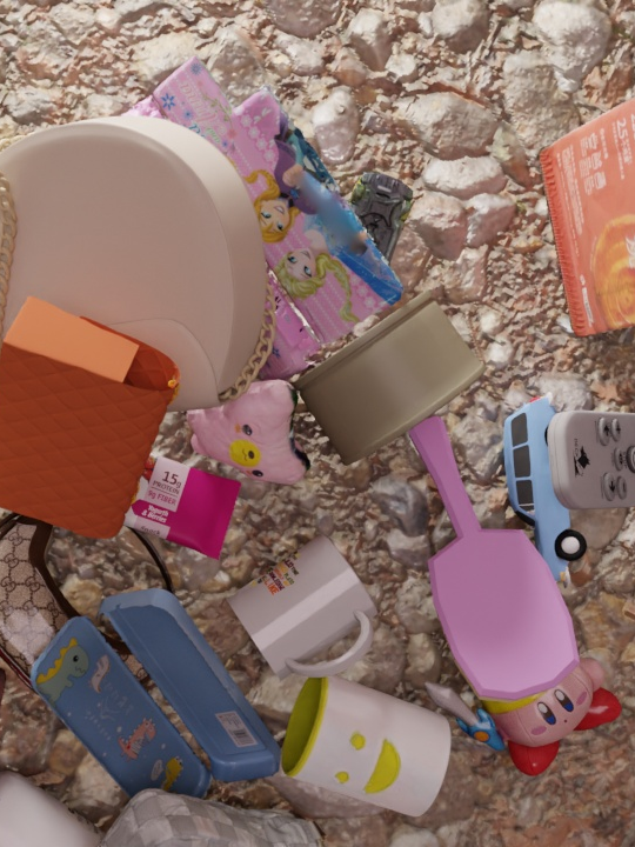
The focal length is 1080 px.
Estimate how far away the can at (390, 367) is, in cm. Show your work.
Opposite edges: (322, 429), (459, 333)
Real span across the line of sight ≈ 12.5 cm
Span in the image = √((459 − 322)² + (429 − 333)²) = 167 px
Depth = focal length × real span ÷ span in the image = 1080 × 12.5 ÷ 167 = 80.8 cm
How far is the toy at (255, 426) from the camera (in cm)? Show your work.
Opposite edges: (186, 418), (292, 418)
Real span across the line of sight ≈ 8.1 cm
Span in the image = 292 − 186 = 106 px
Depth = focal length × real span ÷ span in the image = 1080 × 8.1 ÷ 106 = 82.5 cm
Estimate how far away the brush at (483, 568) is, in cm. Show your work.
Opposite edges: (417, 423), (538, 692)
Real span across the line of sight ≈ 22.7 cm
Span in the image = √((538 − 417)² + (692 − 423)²) = 295 px
Depth = focal length × real span ÷ span in the image = 1080 × 22.7 ÷ 295 = 83.1 cm
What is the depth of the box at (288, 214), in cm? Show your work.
Opposite edges: (180, 66), (340, 339)
Real span across the line of sight ≈ 23.2 cm
Span in the image = √((340 − 180)² + (339 − 66)²) = 316 px
Depth = focal length × real span ÷ span in the image = 1080 × 23.2 ÷ 316 = 79.3 cm
